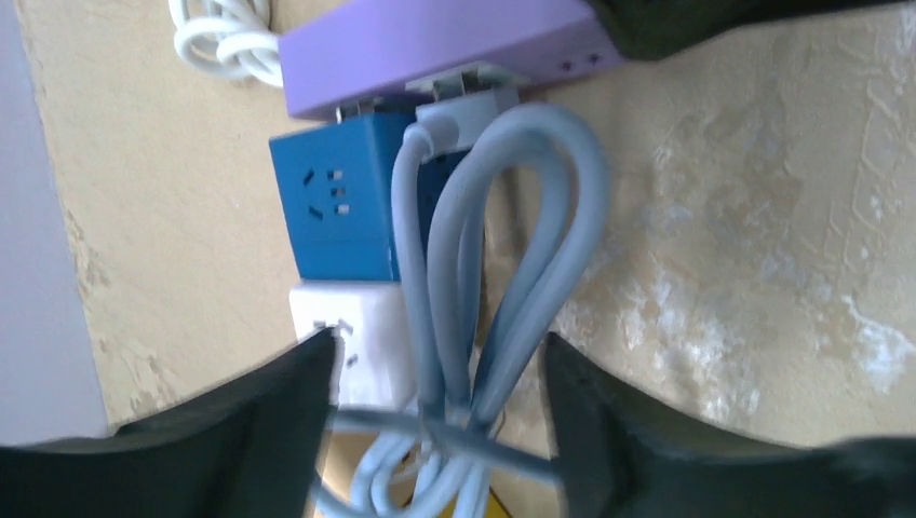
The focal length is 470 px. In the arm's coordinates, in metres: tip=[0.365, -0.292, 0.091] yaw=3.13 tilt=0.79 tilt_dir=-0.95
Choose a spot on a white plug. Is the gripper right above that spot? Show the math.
White plug: pixel (361, 308)
Going straight down, the gripper lands at: (440, 339)
Error right in the image ~ -0.032 m
Error up in the image ~ 0.005 m
Image right, in the arm's axes = (cos(yaw), sin(yaw)) = (cos(3.13), sin(3.13)) = (-1.000, 0.012)
Image up, in the arm's axes = (-sin(yaw), cos(yaw)) = (-0.012, -1.000)
Move = error right * image right + error up * image up = -0.032 * (-1.000, 0.012) + 0.005 * (-0.012, -1.000) = (0.032, -0.005) m
New position = tip + move = (0.365, -0.292) + (0.032, -0.005) = (0.397, -0.297) m
Length of the move = sqrt(0.032**2 + (-0.005)**2) = 0.032 m
Lined up (within 0.02 m)? 0.032 >= 0.02, so no
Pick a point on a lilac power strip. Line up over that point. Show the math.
Lilac power strip: pixel (386, 45)
Going straight down, the gripper lands at: (440, 339)
Error right in the image ~ -0.029 m
Error up in the image ~ 0.092 m
Image right, in the arm's axes = (cos(yaw), sin(yaw)) = (cos(3.13), sin(3.13)) = (-1.000, 0.012)
Image up, in the arm's axes = (-sin(yaw), cos(yaw)) = (-0.012, -1.000)
Move = error right * image right + error up * image up = -0.029 * (-1.000, 0.012) + 0.092 * (-0.012, -1.000) = (0.028, -0.092) m
New position = tip + move = (0.365, -0.292) + (0.028, -0.092) = (0.393, -0.384) m
Length of the move = sqrt(0.028**2 + (-0.092)**2) = 0.096 m
Lined up before the move (within 0.02 m)? 0.096 >= 0.02, so no
